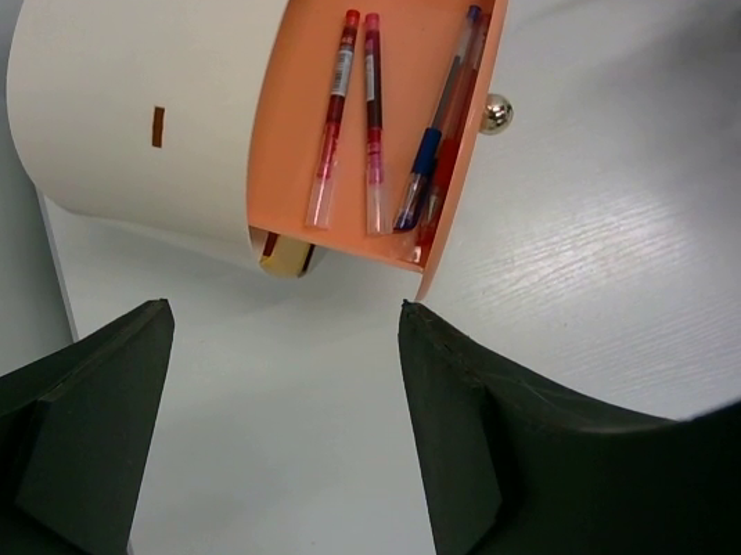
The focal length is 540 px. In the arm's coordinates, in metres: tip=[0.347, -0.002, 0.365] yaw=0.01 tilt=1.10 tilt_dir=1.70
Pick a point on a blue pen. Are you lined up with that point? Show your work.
Blue pen: pixel (427, 155)
Where the gripper would land if it went straight down: (386, 349)
Gap right in the image: about 0.044 m
Gap up in the image: about 0.108 m
Image right, in the arm's axes = (cos(yaw), sin(yaw)) = (cos(0.01), sin(0.01)) = (1.000, 0.010)
Image up, in the arm's axes = (-sin(yaw), cos(yaw)) = (-0.010, 1.000)
Move = gap right * image right + gap up * image up = 0.044 * (1.000, 0.010) + 0.108 * (-0.010, 1.000) = (0.043, 0.108) m
Goal = tip + move = (0.347, -0.002) + (0.043, 0.108) = (0.390, 0.106) m
Distance to move = sqrt(0.043^2 + 0.108^2) = 0.116 m
Lined up (within 0.02 m)? 0.116 >= 0.02, so no
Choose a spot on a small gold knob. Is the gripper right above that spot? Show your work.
Small gold knob: pixel (497, 116)
Where the gripper would land if it went straight down: (386, 349)
Gap right in the image: about 0.082 m
Gap up in the image: about 0.117 m
Image right, in the arm's axes = (cos(yaw), sin(yaw)) = (cos(0.01), sin(0.01)) = (1.000, 0.010)
Image up, in the arm's axes = (-sin(yaw), cos(yaw)) = (-0.010, 1.000)
Move = gap right * image right + gap up * image up = 0.082 * (1.000, 0.010) + 0.117 * (-0.010, 1.000) = (0.081, 0.118) m
Goal = tip + move = (0.347, -0.002) + (0.081, 0.118) = (0.428, 0.116) m
Distance to move = sqrt(0.081^2 + 0.118^2) = 0.143 m
Lined up (within 0.02 m)? 0.143 >= 0.02, so no
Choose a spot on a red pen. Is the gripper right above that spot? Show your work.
Red pen: pixel (454, 114)
Where the gripper would land if it went straight down: (386, 349)
Gap right in the image: about 0.061 m
Gap up in the image: about 0.133 m
Image right, in the arm's axes = (cos(yaw), sin(yaw)) = (cos(0.01), sin(0.01)) = (1.000, 0.010)
Image up, in the arm's axes = (-sin(yaw), cos(yaw)) = (-0.010, 1.000)
Move = gap right * image right + gap up * image up = 0.061 * (1.000, 0.010) + 0.133 * (-0.010, 1.000) = (0.060, 0.134) m
Goal = tip + move = (0.347, -0.002) + (0.060, 0.134) = (0.407, 0.132) m
Distance to move = sqrt(0.060^2 + 0.134^2) = 0.147 m
Lined up (within 0.02 m)? 0.147 >= 0.02, so no
